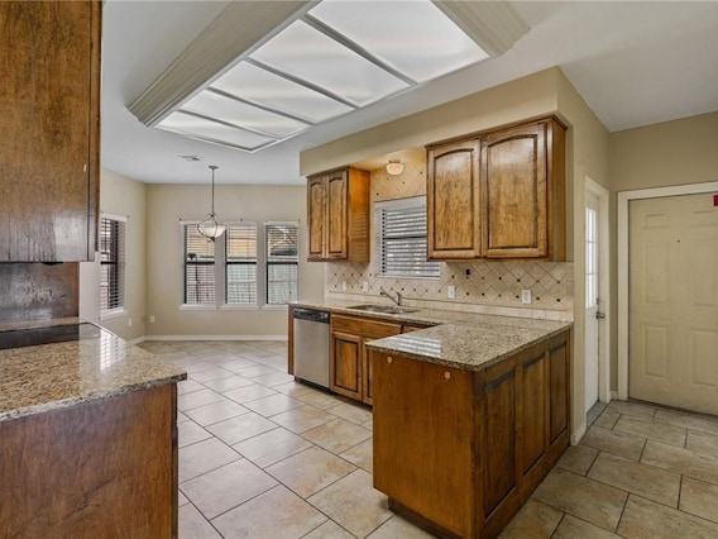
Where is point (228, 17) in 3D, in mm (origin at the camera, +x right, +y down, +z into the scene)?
(-726, -1405, 2182)

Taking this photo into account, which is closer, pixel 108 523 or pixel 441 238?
pixel 108 523

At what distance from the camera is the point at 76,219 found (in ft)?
4.50

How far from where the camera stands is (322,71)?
2.47 metres

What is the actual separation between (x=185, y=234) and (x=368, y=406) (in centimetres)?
500

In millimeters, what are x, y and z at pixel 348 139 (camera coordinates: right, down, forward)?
(-110, -1393, 4183)

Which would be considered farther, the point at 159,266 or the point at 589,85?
the point at 159,266

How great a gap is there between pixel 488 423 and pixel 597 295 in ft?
8.41

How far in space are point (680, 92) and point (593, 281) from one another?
1665mm

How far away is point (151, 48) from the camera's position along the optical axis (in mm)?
2580

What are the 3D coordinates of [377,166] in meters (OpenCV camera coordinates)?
(0.21, -1.14, 4.29)

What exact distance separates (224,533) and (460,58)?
2986 millimetres

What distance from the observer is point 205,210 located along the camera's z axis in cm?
704

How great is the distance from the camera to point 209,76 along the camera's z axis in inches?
96.7

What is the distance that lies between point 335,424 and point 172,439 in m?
2.21

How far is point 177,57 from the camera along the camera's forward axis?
2.65 m

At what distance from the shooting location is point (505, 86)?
290cm

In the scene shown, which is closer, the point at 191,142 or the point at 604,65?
the point at 604,65

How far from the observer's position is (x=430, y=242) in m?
3.46

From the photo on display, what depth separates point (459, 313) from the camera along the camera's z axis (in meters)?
3.59

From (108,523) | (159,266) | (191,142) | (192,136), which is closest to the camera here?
(108,523)

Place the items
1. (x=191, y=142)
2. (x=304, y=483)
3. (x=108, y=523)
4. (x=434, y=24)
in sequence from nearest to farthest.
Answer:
1. (x=108, y=523)
2. (x=434, y=24)
3. (x=304, y=483)
4. (x=191, y=142)

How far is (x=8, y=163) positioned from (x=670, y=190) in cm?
467
